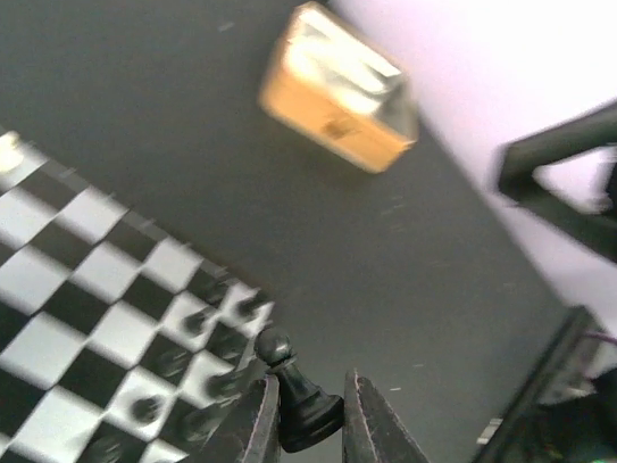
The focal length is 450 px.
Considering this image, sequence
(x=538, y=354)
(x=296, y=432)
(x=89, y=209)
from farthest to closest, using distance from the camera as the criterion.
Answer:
(x=538, y=354), (x=89, y=209), (x=296, y=432)

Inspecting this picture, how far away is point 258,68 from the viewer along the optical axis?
1.826 feet

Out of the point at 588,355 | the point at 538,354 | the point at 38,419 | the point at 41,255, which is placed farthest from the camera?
the point at 588,355

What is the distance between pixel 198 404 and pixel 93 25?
0.375 meters

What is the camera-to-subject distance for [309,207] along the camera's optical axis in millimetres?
465

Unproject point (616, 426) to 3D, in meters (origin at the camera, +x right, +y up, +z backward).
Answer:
(0.270, -0.170, -0.378)

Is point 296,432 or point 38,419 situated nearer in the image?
point 296,432

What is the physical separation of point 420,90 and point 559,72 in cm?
22.2

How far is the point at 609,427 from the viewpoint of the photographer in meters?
0.386

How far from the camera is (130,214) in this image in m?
0.326

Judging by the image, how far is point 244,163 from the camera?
44.7 cm

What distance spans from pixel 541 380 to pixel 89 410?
0.487 meters

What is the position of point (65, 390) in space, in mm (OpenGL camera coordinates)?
(-134, -88, -241)

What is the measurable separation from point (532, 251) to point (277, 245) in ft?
1.660

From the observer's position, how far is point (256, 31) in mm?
605

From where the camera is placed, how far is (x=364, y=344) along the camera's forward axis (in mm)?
402

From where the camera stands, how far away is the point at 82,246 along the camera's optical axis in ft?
0.960

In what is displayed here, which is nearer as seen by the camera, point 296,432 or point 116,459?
point 296,432

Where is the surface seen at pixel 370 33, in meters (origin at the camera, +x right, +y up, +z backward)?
(0.117, 0.369, -0.841)

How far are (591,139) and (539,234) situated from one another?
2.123ft

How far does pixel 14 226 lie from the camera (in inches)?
10.83

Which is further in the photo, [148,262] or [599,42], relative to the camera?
[599,42]

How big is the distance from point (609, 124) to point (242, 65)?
46.9 centimetres
